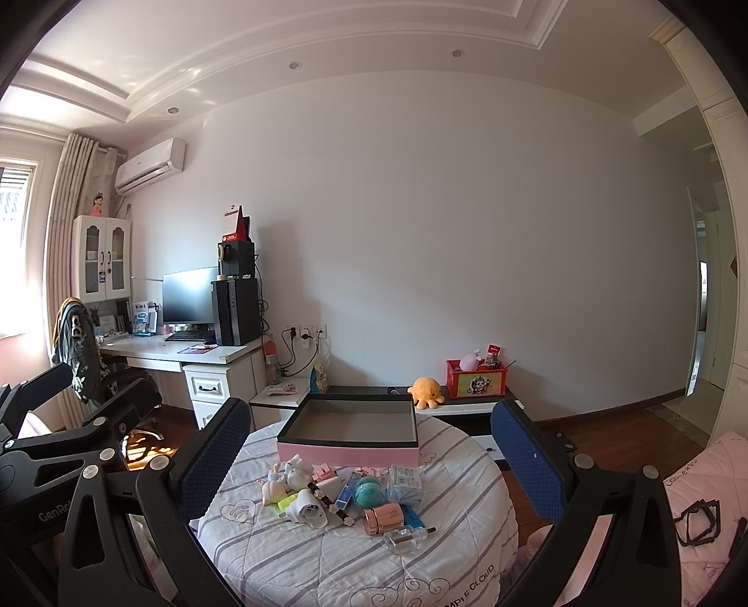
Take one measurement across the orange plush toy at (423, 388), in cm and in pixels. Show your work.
True size ≈ 18.0 cm
Endpoints: (418, 378), (434, 408)
Size in the image = √((434 − 418)² + (408 − 378)²) = 34 px
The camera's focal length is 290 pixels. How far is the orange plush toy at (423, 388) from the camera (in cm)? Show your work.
Depth = focal length × true size ÷ size in the image = 290 × 18.0 ÷ 34 = 153.5 cm
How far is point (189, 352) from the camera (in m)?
1.36
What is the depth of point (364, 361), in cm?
175.5
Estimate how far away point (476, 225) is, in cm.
159.9
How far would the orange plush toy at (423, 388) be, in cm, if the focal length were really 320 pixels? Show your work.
Depth = focal length × true size ÷ size in the image = 320 × 18.0 ÷ 34 = 169.4 cm
